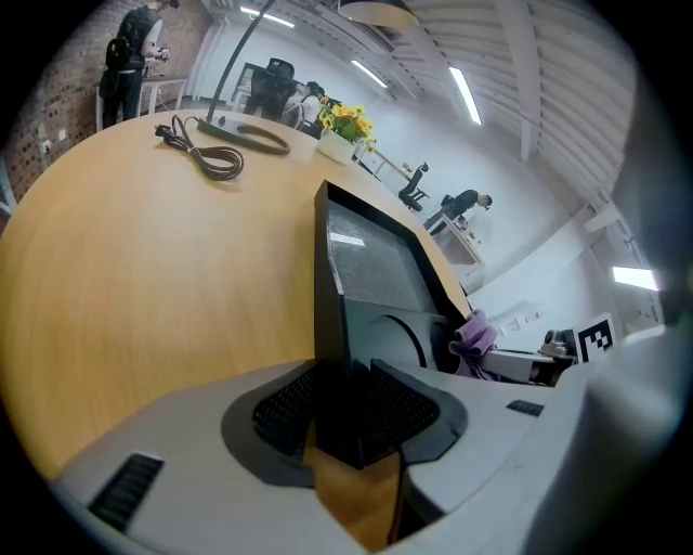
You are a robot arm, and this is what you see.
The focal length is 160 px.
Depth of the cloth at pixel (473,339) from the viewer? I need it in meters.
I'd say 0.174 m.
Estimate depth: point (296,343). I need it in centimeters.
Approximately 11.6 cm.
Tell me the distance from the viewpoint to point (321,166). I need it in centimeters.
Looks like 37.0 cm.
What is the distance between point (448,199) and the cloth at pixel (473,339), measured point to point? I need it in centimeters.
~337.7 cm
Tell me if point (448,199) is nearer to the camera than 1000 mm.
nope
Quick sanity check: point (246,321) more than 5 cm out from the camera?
yep
